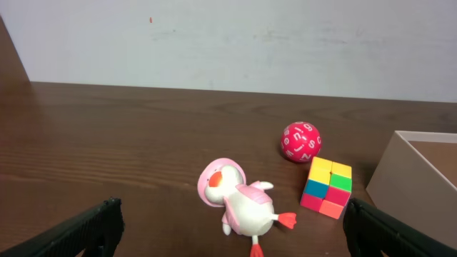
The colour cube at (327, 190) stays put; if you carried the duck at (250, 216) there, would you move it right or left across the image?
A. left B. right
B.
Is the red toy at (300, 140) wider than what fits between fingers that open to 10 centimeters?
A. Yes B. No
B.
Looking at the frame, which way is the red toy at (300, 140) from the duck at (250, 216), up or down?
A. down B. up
B.
